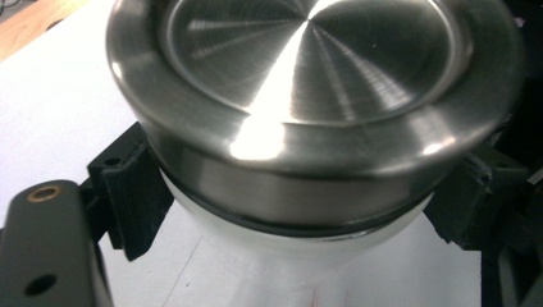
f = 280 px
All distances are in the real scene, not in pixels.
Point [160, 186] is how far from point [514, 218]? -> Approx. 96 mm.
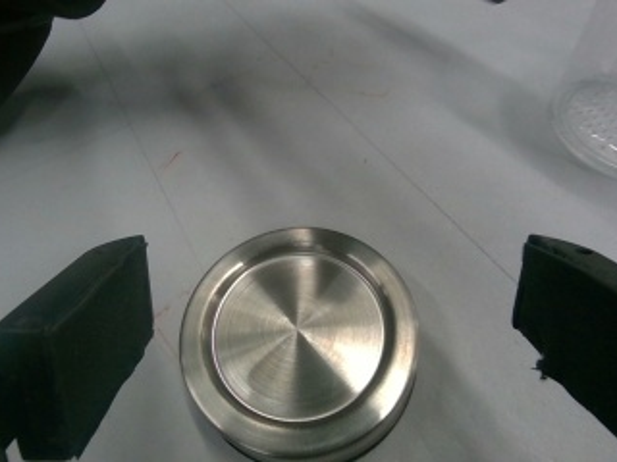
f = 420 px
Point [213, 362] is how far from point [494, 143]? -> Approx. 147 mm.
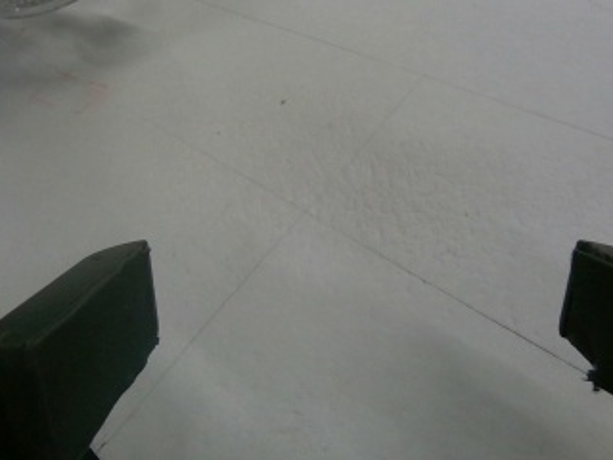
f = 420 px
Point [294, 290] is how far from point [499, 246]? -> Approx. 76 mm.
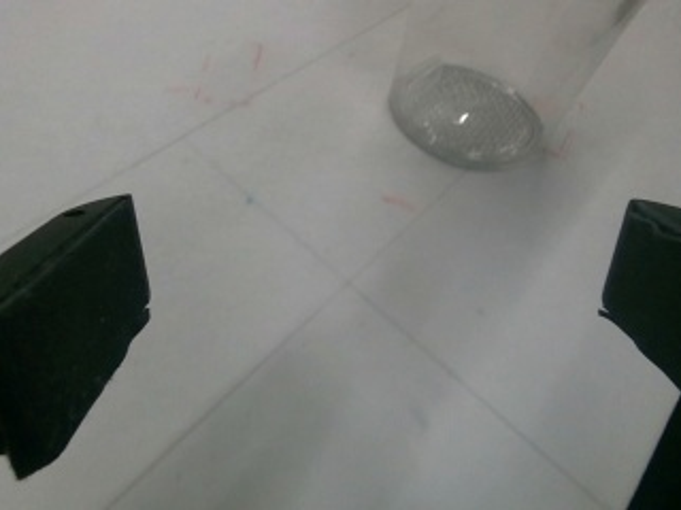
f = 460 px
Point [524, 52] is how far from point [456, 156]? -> Approx. 46 mm.
